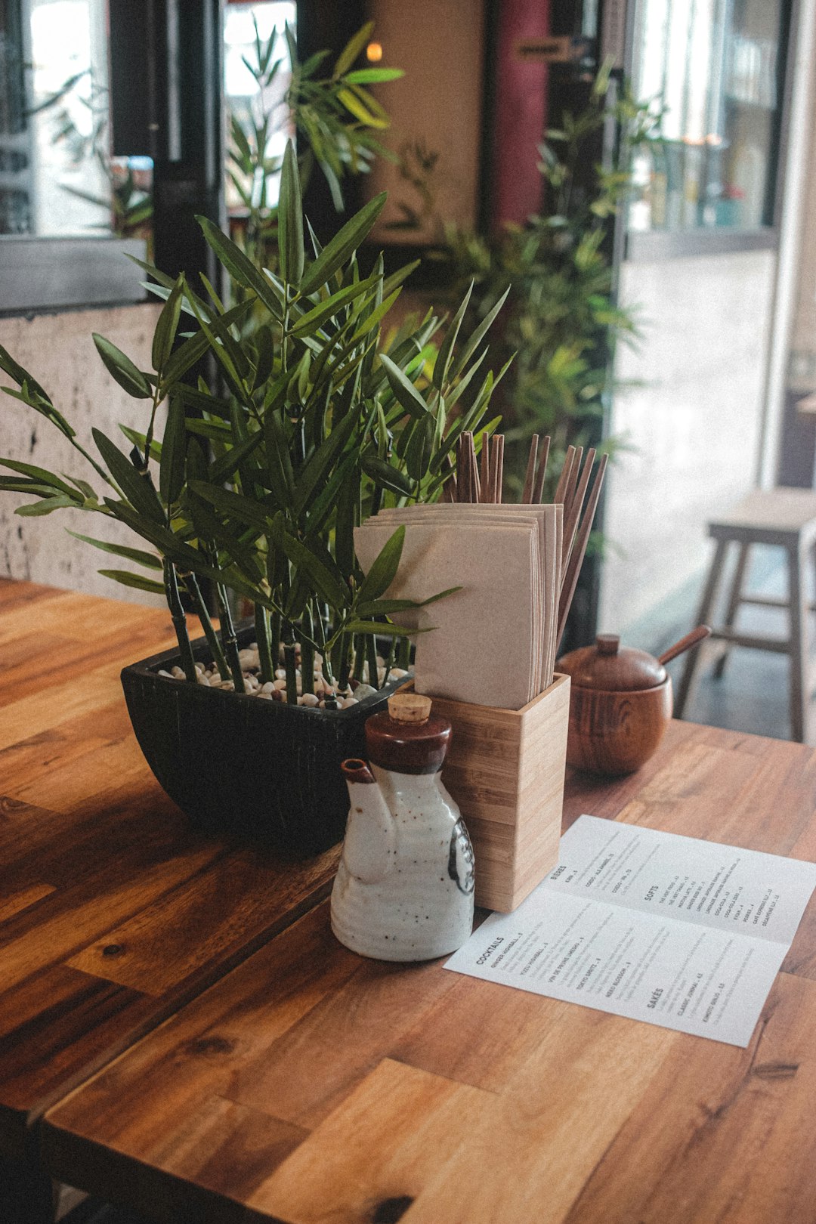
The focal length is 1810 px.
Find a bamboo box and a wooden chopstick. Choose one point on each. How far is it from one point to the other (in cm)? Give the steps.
Bamboo box: pixel (509, 789), depth ≈ 106.5 cm
Wooden chopstick: pixel (580, 551), depth ≈ 117.8 cm
Offset across the image ≈ 15.3 cm
Depth offset = 117.8 − 106.5 = 11.3 cm
Total distance = √(offset across the image² + depth offset²) = √(15.3² + 11.3²) = 19.0 cm
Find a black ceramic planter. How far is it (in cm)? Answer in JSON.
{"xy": [246, 756], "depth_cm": 111.4}
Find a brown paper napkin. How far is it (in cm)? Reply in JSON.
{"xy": [470, 613], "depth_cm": 106.0}
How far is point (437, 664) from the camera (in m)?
1.075
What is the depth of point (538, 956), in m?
1.048
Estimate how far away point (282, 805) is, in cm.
111.9
